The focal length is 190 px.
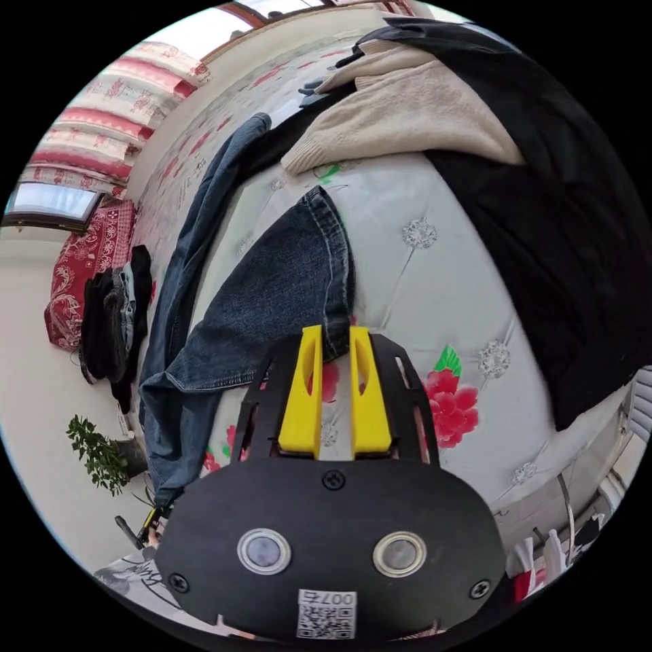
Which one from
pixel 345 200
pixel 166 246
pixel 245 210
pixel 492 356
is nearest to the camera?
pixel 492 356

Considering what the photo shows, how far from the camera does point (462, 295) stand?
22.5 cm

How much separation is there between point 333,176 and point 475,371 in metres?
0.421

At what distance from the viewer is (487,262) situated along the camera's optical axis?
207mm

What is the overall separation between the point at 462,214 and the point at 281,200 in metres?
0.357

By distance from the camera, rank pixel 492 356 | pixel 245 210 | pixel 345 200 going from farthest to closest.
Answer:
pixel 245 210 > pixel 345 200 > pixel 492 356

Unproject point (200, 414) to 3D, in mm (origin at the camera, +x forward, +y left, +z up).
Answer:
(422, 333, -211)

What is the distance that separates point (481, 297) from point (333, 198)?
30.0 cm

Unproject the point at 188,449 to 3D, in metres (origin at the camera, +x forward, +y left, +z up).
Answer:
(0.458, 0.443, -0.370)

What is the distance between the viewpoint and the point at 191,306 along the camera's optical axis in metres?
0.477

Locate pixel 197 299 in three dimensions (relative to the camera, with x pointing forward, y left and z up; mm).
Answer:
(473, 368, 103)

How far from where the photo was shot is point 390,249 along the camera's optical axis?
265 mm

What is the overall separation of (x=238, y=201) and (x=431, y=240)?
490mm

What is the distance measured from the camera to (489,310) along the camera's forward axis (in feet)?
0.684

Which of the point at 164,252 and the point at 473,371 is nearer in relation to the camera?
the point at 473,371

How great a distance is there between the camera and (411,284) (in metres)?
0.254

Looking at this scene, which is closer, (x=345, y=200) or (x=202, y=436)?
(x=345, y=200)

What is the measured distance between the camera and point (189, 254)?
17.18 inches

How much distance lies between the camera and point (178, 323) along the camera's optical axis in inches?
18.60

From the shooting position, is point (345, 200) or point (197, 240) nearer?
point (345, 200)

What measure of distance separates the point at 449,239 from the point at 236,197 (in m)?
0.543

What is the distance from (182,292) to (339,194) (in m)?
0.479

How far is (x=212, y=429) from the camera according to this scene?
43.5 cm
